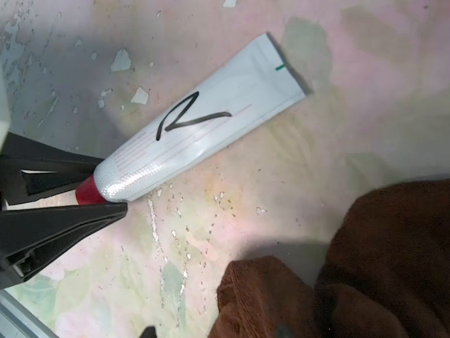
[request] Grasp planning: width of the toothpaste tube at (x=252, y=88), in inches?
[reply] 1.7 in
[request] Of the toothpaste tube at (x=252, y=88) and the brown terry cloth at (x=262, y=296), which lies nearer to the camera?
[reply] the brown terry cloth
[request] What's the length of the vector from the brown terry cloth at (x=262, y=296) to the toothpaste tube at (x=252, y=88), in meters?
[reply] 0.120 m
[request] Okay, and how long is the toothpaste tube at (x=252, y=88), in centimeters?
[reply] 17.2 cm
